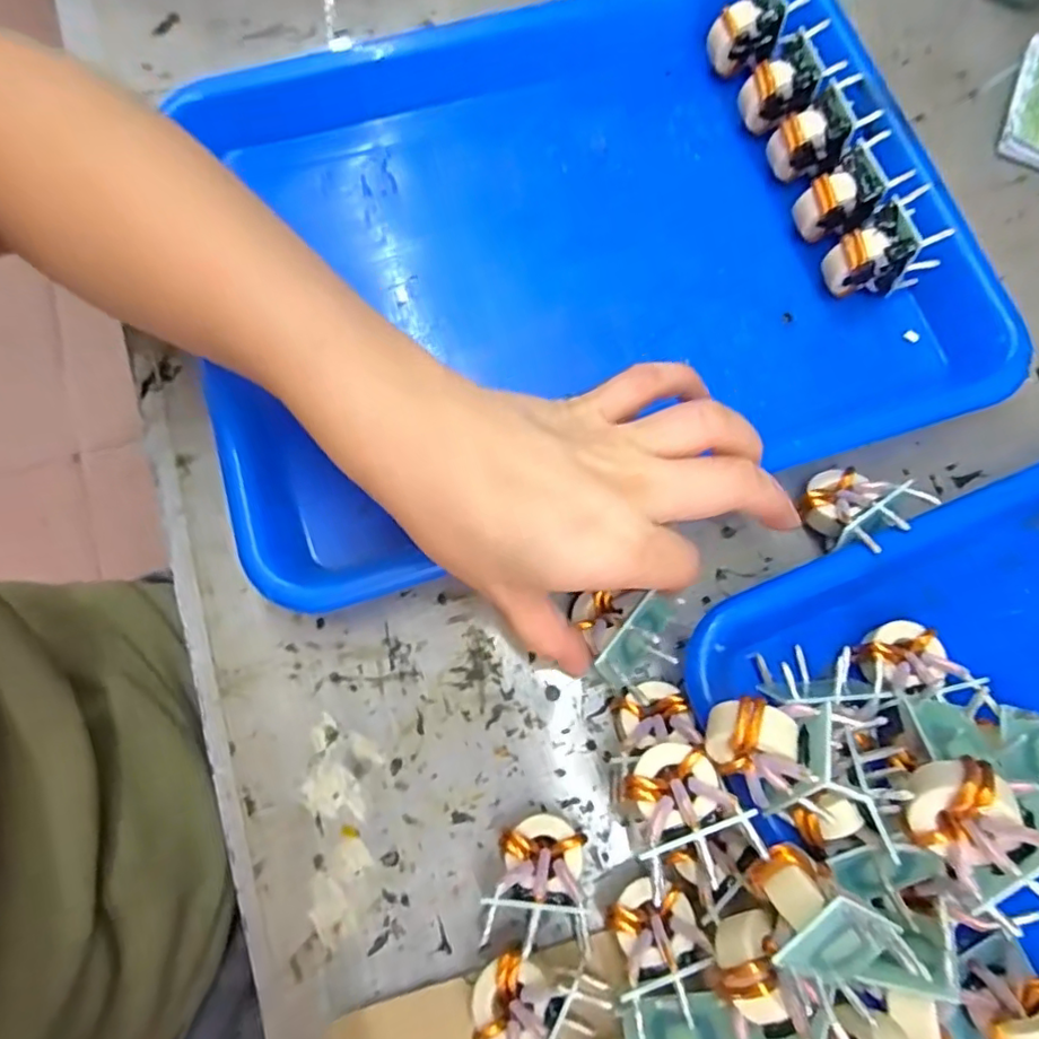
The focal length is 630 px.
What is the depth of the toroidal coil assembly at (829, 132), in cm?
29.4
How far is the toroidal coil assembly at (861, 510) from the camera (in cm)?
25.7
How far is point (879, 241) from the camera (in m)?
0.265
